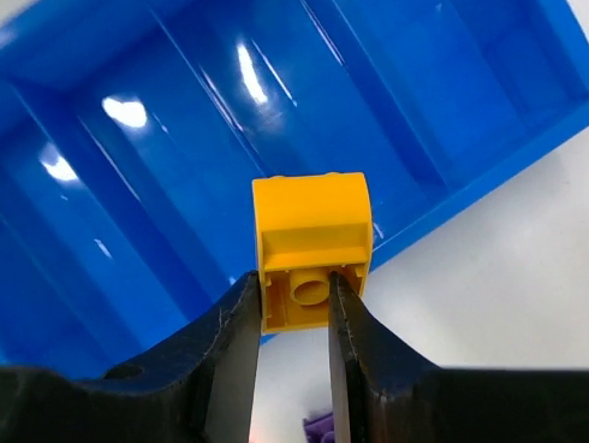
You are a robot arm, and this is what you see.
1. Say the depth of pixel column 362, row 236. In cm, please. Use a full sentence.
The depth of pixel column 362, row 236 is 13.1 centimetres.
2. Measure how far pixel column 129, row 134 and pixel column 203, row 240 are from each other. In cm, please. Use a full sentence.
Pixel column 129, row 134 and pixel column 203, row 240 are 8.4 centimetres apart.
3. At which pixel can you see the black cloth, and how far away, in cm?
There isn't a black cloth in this view.
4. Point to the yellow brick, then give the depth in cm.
column 311, row 246, 13.1 centimetres
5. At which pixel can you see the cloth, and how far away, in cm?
This photo doesn't show any cloth.
